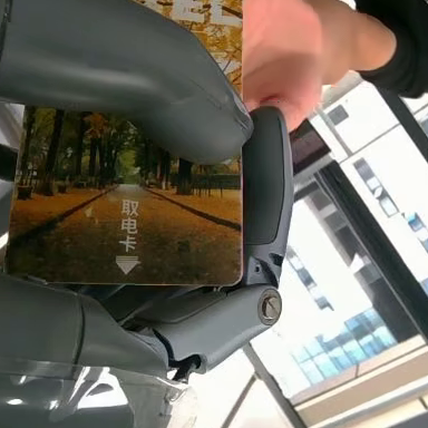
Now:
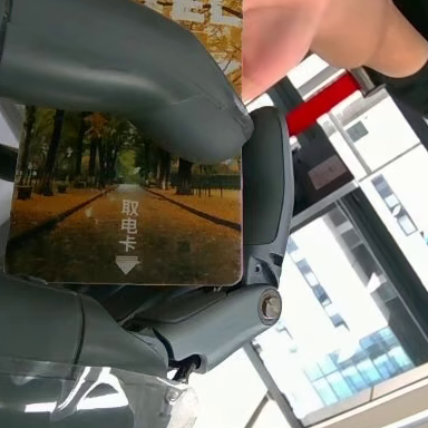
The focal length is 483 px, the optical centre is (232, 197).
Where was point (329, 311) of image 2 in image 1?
[314, 294]
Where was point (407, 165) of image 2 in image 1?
[387, 147]
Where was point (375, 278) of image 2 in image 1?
[358, 259]
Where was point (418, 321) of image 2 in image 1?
[401, 299]
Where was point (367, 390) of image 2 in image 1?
[352, 368]
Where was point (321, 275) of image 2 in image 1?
[305, 259]
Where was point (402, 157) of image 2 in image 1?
[382, 138]
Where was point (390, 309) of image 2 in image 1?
[374, 289]
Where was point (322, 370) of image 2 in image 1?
[309, 352]
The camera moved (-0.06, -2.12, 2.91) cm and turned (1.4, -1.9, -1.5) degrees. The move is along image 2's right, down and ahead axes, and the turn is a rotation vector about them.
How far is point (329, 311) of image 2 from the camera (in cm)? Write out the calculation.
Same point in image 1: (314, 294)
Lens distortion: small
Corrected for the turn = (314, 294) rotated by (-1.4, 1.9, 1.5) degrees = (328, 309)
Shift in y = 309 − 311 = -2 px, too small to triangulate
Depth by eye ≈ 364.0 cm
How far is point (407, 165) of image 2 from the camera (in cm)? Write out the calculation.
Same point in image 1: (387, 147)
Lens distortion: small
Corrected for the turn = (387, 147) rotated by (-1.4, 1.9, 1.5) degrees = (406, 163)
Shift in y = 163 − 165 = -2 px, too small to triangulate
Depth by eye ≈ 336.4 cm
